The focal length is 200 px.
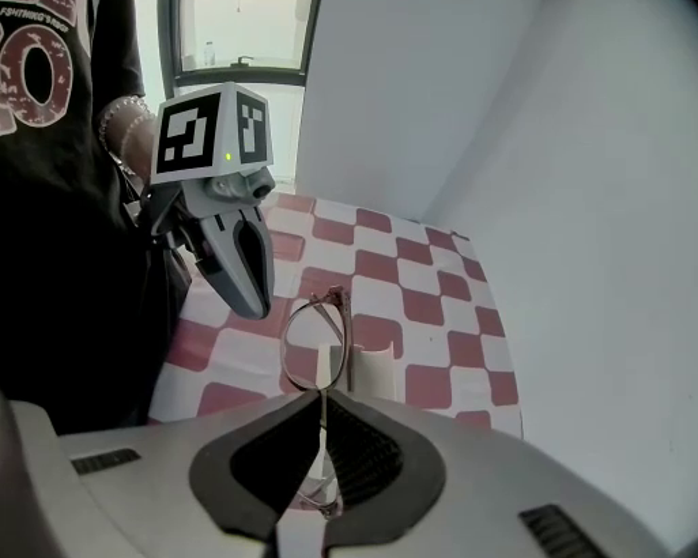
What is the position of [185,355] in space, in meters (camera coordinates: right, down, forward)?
(-0.212, 0.101, 0.209)

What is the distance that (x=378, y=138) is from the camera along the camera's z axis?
109.9cm

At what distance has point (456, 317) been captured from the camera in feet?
1.229

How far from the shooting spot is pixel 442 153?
1190 mm

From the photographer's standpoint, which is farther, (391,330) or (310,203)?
(310,203)

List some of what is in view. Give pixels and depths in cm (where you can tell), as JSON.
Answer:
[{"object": "glasses", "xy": [319, 332]}, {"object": "case", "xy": [374, 364], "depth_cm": 27.5}]

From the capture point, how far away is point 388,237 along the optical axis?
0.446 metres

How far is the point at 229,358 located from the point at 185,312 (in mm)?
98

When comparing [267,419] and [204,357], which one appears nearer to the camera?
[267,419]

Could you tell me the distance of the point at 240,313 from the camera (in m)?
0.174

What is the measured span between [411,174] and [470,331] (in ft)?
4.169

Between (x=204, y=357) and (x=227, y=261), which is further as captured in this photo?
(x=204, y=357)

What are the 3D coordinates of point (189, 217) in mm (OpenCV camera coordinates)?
(-110, -45, 116)

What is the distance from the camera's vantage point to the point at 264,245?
19.7 cm

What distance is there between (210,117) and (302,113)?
1.184m

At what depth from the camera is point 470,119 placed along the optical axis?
993mm

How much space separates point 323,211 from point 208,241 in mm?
330

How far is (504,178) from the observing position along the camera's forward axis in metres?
0.910
